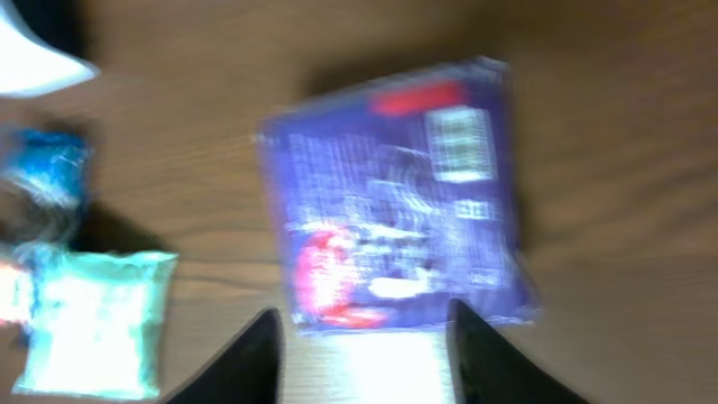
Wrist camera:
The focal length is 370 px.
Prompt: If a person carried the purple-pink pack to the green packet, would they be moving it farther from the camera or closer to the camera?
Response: farther

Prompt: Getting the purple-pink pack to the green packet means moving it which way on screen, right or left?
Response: left

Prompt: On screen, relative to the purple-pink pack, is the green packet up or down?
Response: down

